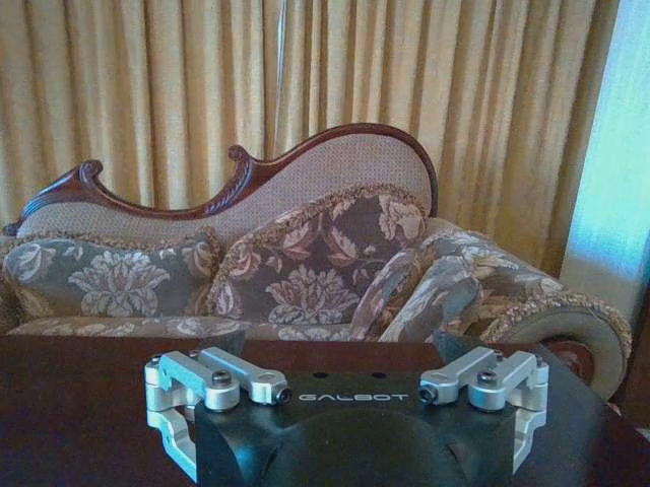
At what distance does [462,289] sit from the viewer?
0.824m

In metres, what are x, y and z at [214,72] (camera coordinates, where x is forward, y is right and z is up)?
(1.923, -0.516, 0.843)

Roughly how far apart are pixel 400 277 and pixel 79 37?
189.2 centimetres

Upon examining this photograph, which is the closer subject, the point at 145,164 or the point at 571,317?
the point at 571,317

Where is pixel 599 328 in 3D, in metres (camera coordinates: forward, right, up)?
(0.830, 0.587, -0.175)

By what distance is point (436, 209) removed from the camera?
1.646m

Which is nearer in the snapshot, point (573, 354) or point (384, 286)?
point (573, 354)

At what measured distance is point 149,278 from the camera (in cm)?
134.4

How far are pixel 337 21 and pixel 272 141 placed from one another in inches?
25.86

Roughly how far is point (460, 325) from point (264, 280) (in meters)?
0.710

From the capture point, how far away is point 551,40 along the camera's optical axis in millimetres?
2025

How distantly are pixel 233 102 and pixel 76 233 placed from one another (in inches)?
38.79

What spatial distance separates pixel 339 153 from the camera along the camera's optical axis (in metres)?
1.533

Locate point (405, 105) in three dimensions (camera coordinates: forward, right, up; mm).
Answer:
(2058, 439, 731)

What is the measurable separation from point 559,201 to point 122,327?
2.236 m

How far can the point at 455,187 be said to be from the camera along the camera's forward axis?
2.207 meters

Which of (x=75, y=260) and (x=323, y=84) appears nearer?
(x=75, y=260)

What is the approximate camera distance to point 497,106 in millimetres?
2094

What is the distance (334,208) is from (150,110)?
1.200 metres

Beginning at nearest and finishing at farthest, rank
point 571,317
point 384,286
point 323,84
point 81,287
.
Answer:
1. point 571,317
2. point 384,286
3. point 81,287
4. point 323,84

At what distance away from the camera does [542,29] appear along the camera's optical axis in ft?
6.589

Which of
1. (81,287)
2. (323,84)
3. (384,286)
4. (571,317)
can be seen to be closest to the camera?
(571,317)

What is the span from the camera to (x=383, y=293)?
1025mm
